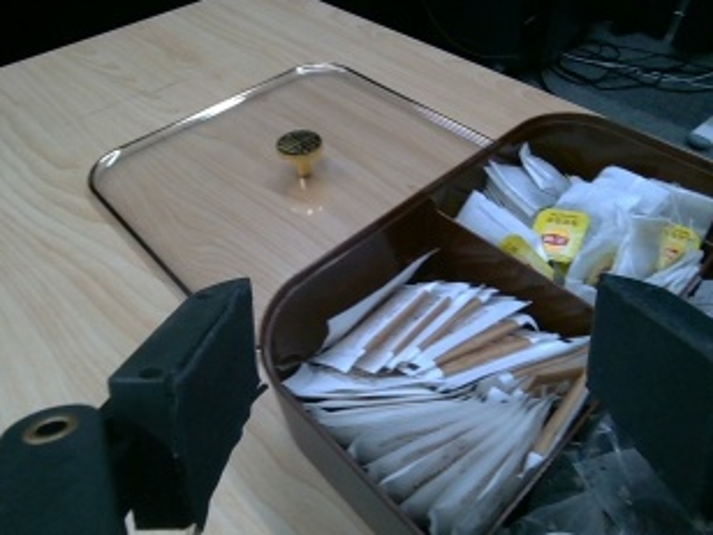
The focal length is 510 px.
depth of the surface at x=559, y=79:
66.2 inches
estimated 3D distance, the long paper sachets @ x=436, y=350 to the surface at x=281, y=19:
19.1 inches
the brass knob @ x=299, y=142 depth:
14.1 inches
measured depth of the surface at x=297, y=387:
8.7 inches
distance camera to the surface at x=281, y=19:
22.6 inches
